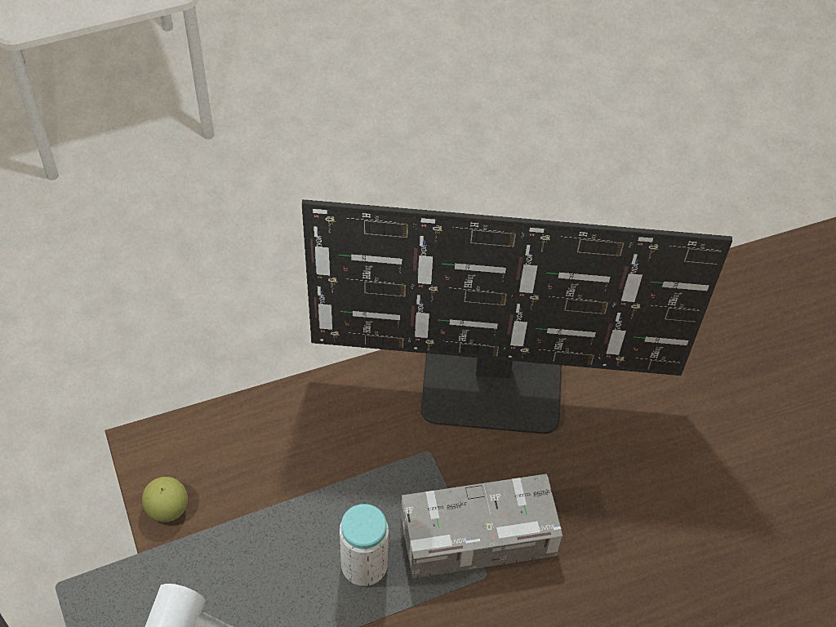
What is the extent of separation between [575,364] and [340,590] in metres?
0.50

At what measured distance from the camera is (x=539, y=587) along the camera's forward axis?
2.00 m

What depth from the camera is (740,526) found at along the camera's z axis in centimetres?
206.3

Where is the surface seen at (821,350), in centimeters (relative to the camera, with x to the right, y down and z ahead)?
(66.5, 6.1, 223.8)

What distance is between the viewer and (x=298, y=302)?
3.04 metres

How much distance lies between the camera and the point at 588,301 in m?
1.96

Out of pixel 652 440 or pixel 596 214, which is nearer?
pixel 652 440

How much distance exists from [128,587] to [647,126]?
1.89 m

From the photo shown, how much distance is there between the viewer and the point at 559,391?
2170 mm

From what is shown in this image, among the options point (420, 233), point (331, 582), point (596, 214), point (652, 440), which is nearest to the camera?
point (420, 233)

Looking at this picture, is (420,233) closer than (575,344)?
Yes

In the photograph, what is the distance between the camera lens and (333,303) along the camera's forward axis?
6.629 feet

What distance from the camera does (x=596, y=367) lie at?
2.11m

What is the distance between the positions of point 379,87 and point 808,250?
1.38 metres

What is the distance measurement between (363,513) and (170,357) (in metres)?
1.17

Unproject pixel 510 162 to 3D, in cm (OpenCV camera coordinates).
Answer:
(22.3, -36.5, 327.5)

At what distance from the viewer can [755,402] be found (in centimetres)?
218.1
